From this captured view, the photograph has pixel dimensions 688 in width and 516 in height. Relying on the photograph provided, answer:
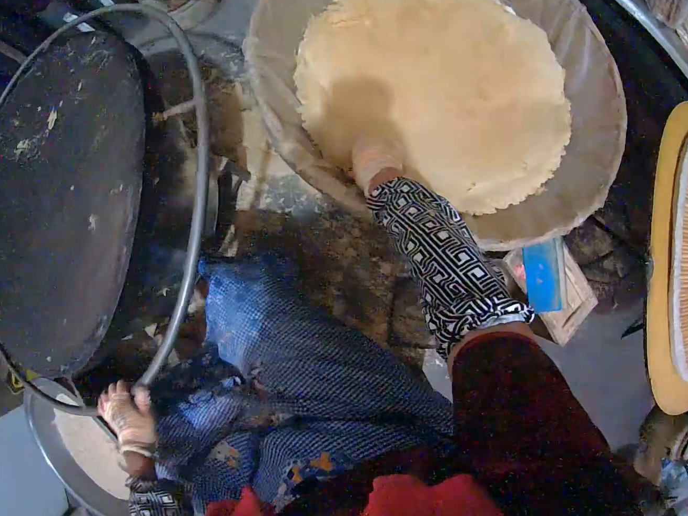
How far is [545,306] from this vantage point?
1.757 ft

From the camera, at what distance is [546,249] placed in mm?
529

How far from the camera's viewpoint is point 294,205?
88.7 centimetres

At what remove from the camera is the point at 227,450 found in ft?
1.38

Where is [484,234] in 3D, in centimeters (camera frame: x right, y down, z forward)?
(24.6, -4.1, 53.0)

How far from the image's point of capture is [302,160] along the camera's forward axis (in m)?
0.45

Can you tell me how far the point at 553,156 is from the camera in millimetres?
547

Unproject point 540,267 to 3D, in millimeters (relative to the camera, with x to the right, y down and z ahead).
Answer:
(372, 19, 533)

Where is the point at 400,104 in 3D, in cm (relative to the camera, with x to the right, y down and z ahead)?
(10.4, -29.5, 56.5)

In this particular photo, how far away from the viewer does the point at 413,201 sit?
388 mm

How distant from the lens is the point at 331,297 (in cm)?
85.3

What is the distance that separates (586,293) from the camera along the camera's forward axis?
552mm
